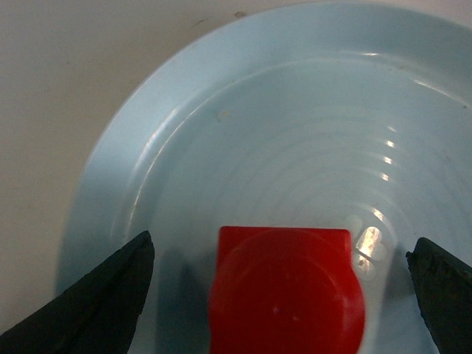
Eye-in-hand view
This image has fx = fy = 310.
1. How do I reposition the tool tip sideways and up or down so it's aimed at the pale blue dish? Roughly is fine.
Left 5 cm; up 2 cm.
2. Give me the fingertip distance to the red block. Roughly is fine.
About 4 cm.
3. camera to the pale blue dish distance pls
Roughly is fine.
About 11 cm.
